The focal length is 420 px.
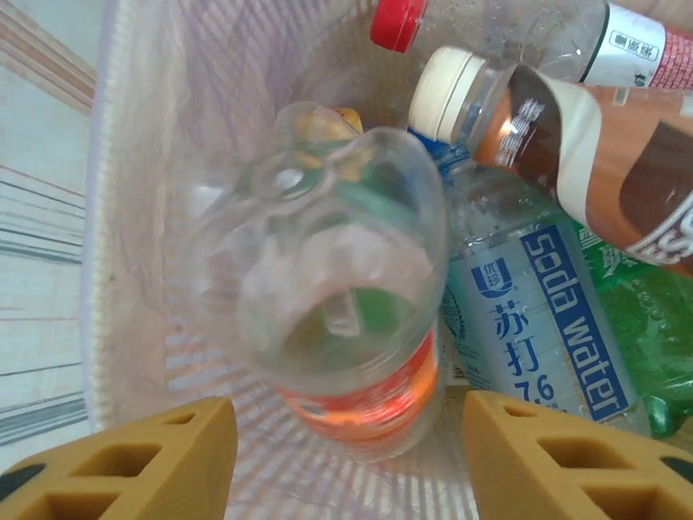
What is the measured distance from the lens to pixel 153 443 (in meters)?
0.070

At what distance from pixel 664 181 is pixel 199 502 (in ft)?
0.480

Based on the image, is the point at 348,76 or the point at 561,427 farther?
the point at 348,76

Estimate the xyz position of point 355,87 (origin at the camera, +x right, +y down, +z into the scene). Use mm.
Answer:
(7, -92, 228)

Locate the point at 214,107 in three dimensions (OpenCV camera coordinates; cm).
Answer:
(-4.1, -4.9, 13.7)

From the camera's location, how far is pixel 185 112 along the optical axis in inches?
4.77

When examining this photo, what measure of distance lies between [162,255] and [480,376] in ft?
0.445

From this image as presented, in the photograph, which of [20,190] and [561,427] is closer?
[561,427]

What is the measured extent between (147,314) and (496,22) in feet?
0.639

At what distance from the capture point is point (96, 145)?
0.324 ft

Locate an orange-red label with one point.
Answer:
[381,403]

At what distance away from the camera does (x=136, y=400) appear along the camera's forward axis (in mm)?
99

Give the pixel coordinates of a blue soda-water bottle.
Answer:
(533,314)

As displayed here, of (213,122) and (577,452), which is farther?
(213,122)

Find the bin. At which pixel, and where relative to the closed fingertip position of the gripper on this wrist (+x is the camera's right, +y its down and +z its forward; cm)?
(162, 217), offset (-5.0, -4.5, 2.1)

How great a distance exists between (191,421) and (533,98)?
139 millimetres

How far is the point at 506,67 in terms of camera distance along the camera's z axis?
0.143 meters

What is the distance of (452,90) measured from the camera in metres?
0.145

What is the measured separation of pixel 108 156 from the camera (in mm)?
100

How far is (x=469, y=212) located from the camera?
0.571 ft
